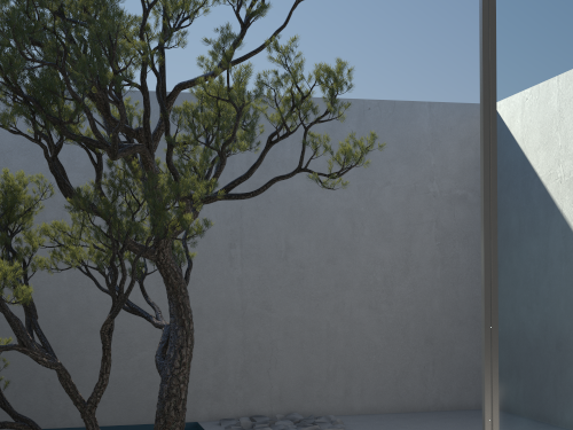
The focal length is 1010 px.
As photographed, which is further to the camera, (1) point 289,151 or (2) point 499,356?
(1) point 289,151

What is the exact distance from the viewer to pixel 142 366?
330 inches

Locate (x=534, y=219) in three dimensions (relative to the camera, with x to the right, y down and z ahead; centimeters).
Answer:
(71, 1, 288)

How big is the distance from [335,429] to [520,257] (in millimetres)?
4978

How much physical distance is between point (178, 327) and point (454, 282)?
4.02 meters

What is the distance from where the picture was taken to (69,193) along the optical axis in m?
5.20

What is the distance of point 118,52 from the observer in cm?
442

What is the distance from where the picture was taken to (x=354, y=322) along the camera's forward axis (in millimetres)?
8789

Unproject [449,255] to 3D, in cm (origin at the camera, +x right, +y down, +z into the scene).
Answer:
(146, 36, 902)

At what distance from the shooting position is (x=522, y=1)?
2915 mm

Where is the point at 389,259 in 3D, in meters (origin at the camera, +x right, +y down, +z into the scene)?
(0.90, 0.39, 8.89)

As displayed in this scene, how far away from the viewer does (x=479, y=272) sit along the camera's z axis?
29.7ft

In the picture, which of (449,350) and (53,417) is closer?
(53,417)

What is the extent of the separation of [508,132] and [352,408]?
6162mm

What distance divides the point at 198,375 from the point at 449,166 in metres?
2.88

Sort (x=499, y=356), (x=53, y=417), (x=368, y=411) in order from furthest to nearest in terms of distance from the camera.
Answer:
(x=368, y=411), (x=53, y=417), (x=499, y=356)

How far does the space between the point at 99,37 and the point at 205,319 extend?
4.42 m

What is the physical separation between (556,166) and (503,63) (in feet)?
1.08

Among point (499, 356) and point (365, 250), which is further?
point (365, 250)

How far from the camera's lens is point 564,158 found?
291 centimetres

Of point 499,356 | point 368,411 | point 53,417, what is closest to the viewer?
point 499,356

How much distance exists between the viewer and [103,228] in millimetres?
8415

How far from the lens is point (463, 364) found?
29.4 ft
